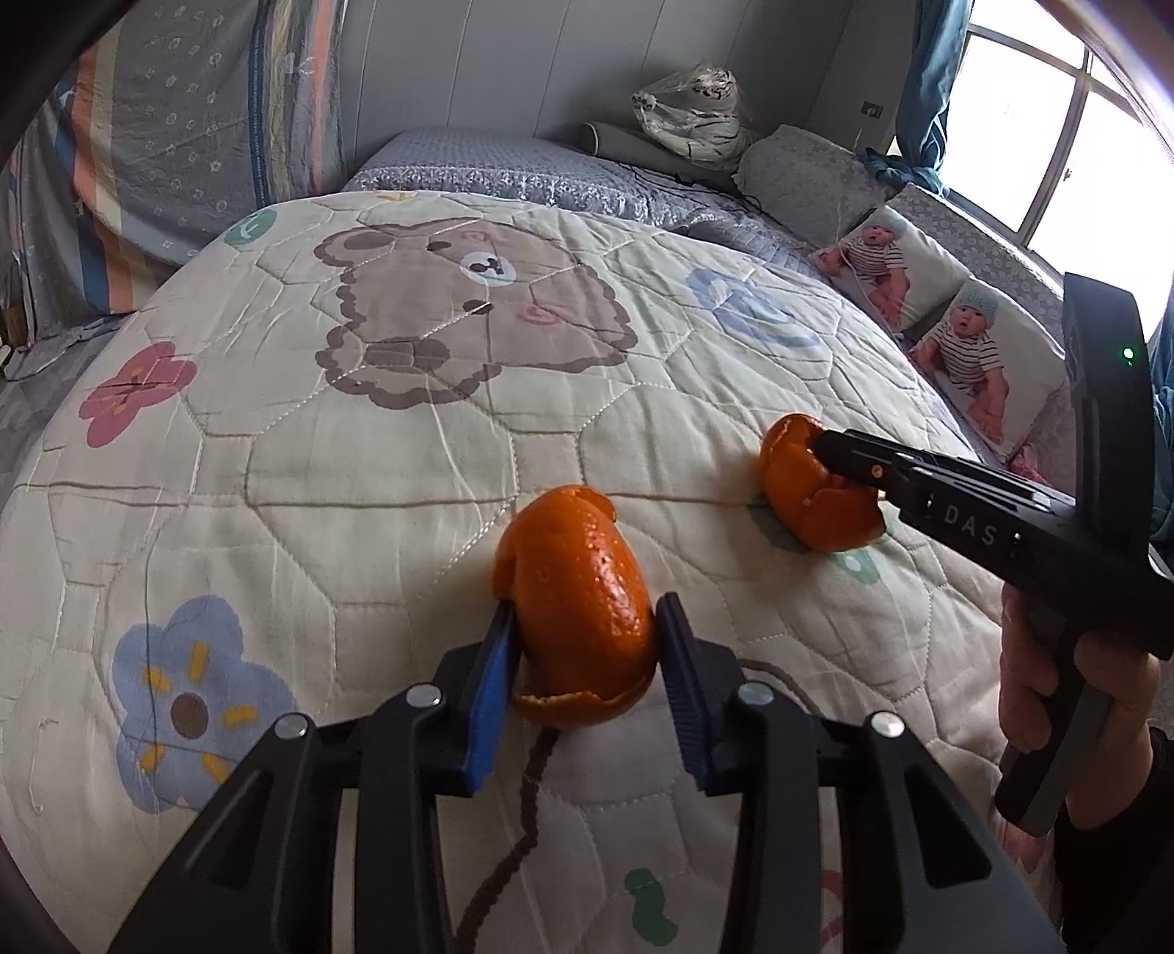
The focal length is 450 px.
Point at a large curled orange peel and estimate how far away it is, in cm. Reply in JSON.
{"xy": [564, 564], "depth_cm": 10.8}
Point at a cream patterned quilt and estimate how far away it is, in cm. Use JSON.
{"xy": [266, 501], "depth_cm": 13.1}
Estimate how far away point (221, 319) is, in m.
0.183
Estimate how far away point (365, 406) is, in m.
0.168
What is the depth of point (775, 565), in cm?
17.3
